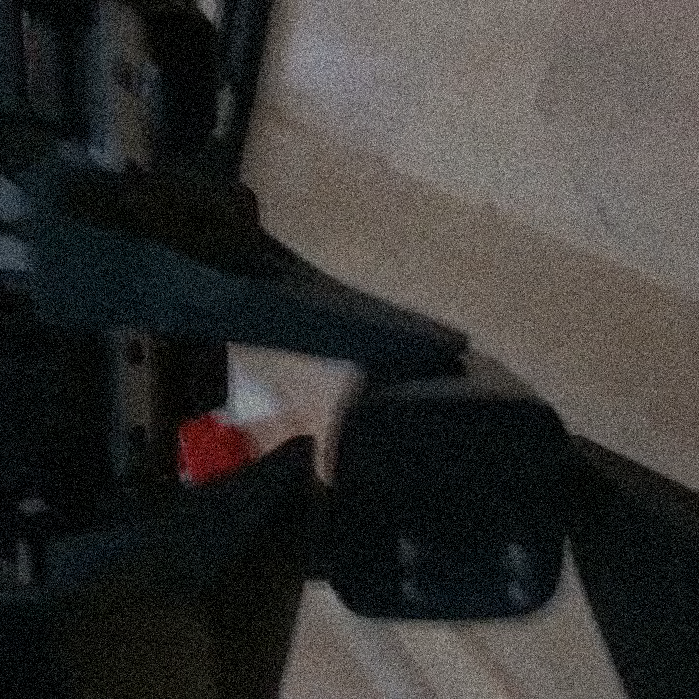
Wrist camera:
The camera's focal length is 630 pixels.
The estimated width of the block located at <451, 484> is 3.4 cm.
